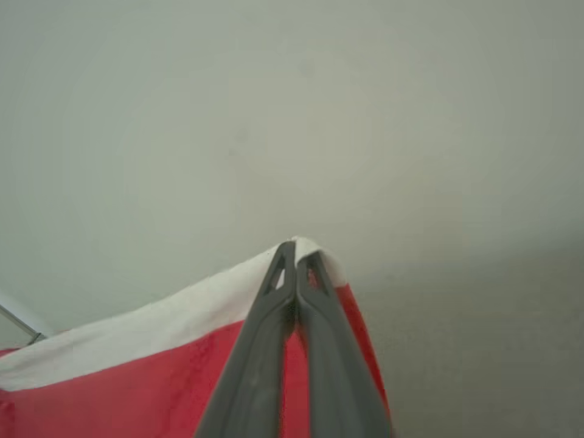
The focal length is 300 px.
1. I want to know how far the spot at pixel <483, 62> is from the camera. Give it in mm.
Around 333 mm.
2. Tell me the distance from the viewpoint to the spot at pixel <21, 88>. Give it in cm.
Around 45.4 cm.
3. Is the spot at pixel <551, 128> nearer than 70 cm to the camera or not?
Yes.
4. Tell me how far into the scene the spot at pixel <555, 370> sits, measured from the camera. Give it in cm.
Around 23.2 cm.
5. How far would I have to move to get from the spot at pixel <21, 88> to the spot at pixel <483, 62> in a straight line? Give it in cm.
Around 64.4 cm.
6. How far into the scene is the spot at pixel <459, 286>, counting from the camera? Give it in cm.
Around 35.2 cm.
